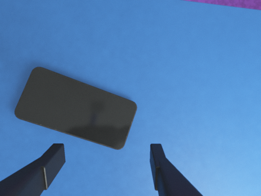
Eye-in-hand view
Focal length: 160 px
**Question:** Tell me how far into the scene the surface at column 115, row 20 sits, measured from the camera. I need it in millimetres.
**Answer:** Around 231 mm.

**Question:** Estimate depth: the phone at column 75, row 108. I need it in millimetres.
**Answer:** It's roughly 206 mm from the lens.

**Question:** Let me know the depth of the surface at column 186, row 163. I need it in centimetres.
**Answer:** Its depth is about 24.0 cm.

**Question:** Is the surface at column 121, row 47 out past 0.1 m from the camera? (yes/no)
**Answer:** Yes

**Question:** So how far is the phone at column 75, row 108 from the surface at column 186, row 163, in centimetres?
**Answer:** Around 17.6 cm, point to point.

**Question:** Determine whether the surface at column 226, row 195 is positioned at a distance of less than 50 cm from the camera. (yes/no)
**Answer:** Yes

